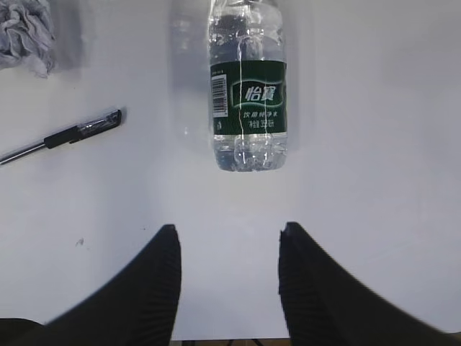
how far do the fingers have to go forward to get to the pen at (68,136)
It's 18.9 cm.
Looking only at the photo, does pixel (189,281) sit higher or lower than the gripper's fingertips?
Pixel (189,281) is lower in the photo.
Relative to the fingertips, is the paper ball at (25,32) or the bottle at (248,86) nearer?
The bottle is closer.
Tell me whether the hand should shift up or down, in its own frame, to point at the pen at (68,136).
It's down.
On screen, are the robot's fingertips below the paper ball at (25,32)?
Yes.
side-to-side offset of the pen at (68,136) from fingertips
13.4 cm left, more or less.
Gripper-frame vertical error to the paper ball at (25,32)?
The gripper should go 4.9 cm up.
